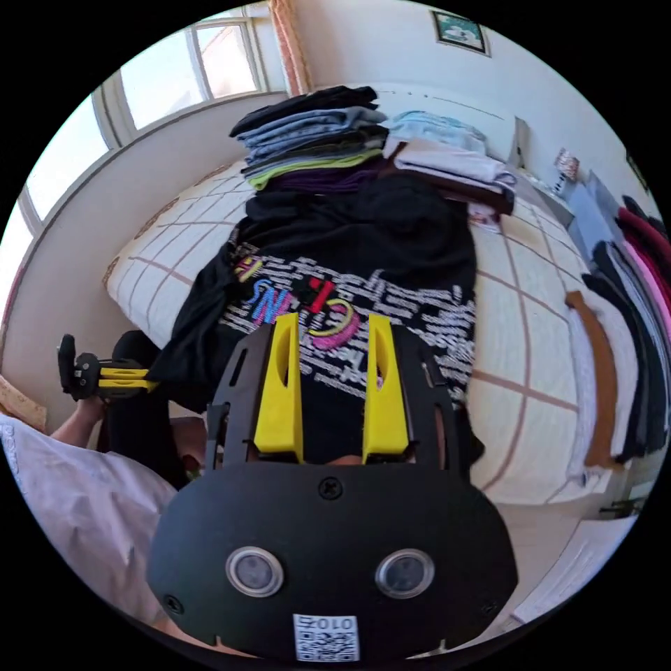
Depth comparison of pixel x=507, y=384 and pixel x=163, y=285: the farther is pixel x=163, y=285.
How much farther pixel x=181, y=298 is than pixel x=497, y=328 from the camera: 3 inches.
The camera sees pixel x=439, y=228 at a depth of 10 inches.
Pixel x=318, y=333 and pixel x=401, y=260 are 6 inches apart.
